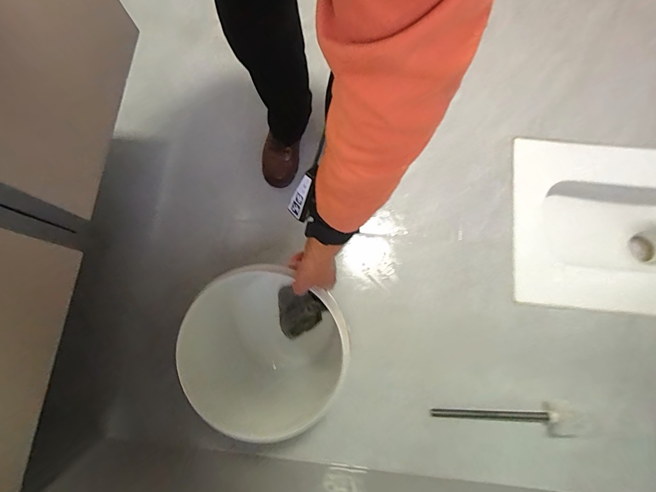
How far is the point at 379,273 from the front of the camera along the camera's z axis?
878 millimetres

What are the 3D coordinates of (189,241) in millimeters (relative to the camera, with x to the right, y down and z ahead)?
(-368, -12, 925)

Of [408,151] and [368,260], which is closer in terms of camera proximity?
[408,151]

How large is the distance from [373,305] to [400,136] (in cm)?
68.1

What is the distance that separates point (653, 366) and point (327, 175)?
3.266ft

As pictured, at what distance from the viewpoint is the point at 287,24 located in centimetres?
64.2

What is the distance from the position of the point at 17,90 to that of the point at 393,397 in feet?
2.875

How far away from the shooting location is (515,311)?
2.831ft

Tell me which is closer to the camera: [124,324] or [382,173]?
[382,173]

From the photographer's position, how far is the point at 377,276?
2.885 feet

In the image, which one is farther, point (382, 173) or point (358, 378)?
point (358, 378)

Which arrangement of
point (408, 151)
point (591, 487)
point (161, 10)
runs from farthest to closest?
point (161, 10) > point (591, 487) > point (408, 151)

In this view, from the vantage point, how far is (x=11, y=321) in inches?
19.54

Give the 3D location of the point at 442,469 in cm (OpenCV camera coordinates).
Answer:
(25.3, 49.2, 76.8)

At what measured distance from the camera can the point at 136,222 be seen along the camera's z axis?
2.991ft

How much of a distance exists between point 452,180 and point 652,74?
0.749 metres

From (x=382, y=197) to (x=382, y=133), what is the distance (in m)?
0.085

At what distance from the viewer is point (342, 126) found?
26.9 centimetres

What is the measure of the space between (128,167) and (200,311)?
44.7 cm

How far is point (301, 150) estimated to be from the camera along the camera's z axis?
0.950 meters

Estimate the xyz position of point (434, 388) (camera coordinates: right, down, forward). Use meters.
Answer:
(0.255, 0.342, 0.837)

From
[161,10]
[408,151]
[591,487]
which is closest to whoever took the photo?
[408,151]

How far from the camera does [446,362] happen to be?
2.807 feet
